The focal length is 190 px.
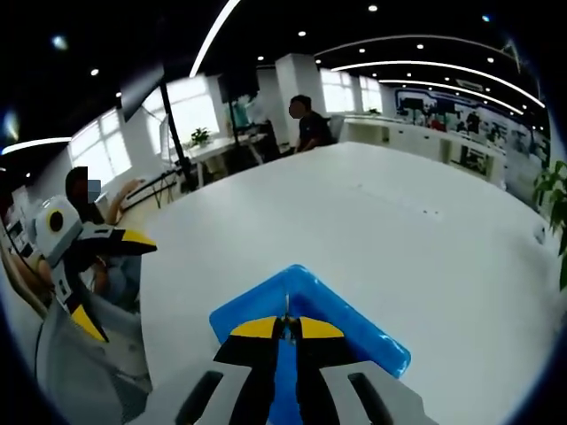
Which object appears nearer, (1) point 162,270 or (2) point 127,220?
(1) point 162,270

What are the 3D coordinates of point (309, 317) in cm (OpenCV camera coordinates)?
(2.8, 10.8, 20.7)

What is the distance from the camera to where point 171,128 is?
692mm

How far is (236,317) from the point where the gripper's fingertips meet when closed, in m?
0.10

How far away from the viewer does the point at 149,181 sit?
0.62 metres

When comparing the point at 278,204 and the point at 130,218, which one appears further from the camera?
the point at 130,218

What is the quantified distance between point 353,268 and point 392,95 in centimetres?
735.5

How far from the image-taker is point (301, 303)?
22.4 centimetres

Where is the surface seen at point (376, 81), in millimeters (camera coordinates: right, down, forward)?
(3001, -4829, 4260)

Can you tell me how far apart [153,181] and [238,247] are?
59.6 cm

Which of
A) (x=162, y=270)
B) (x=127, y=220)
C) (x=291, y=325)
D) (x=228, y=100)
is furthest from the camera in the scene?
(x=127, y=220)

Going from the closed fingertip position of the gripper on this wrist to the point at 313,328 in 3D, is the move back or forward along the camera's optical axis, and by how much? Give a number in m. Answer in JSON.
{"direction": "back", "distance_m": 0.039}

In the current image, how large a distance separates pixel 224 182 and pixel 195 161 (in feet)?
4.37

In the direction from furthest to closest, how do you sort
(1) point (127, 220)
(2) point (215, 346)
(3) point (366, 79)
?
(3) point (366, 79)
(1) point (127, 220)
(2) point (215, 346)

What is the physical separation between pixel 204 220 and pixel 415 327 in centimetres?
49.2

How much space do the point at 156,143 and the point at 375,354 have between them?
4287mm

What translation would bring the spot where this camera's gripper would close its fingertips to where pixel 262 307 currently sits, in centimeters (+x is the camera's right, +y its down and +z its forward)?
(-3.2, 3.4, 8.3)

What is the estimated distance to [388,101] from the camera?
463.6 centimetres

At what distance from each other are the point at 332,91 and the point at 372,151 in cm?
455.3

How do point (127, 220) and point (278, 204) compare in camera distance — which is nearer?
point (278, 204)

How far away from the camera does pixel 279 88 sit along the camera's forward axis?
138.08 inches

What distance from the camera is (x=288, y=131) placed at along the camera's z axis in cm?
396.4

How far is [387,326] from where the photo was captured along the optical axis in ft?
0.58

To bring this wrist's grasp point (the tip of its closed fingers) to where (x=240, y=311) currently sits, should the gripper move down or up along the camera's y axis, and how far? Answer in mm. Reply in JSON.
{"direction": "down", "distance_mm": 32}

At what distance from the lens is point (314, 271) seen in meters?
0.27

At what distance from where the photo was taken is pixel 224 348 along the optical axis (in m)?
0.07

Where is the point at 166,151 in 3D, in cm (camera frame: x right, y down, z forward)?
(-53.7, -33.9, 66.4)
